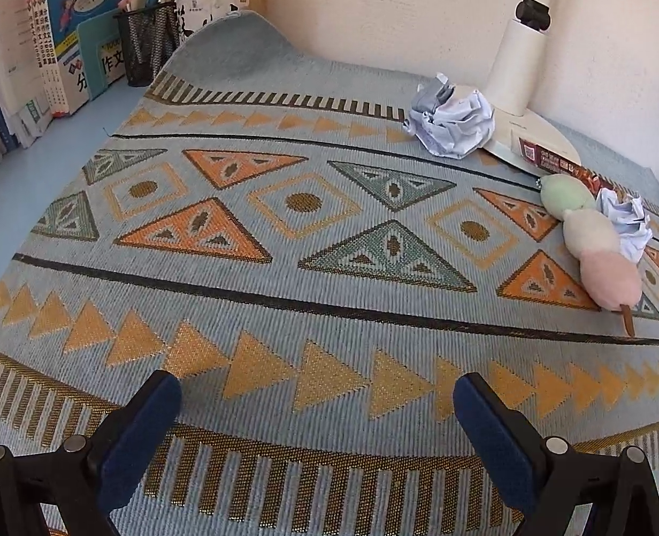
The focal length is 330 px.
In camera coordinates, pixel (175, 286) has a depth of 13.7 centimetres.
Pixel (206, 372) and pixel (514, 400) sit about 12.9 centimetres from each other.
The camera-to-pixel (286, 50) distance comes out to 29.9 centimetres.
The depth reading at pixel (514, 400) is 11.9 centimetres.
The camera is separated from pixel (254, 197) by 17.8 centimetres.
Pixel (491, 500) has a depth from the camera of 9.2 centimetres.
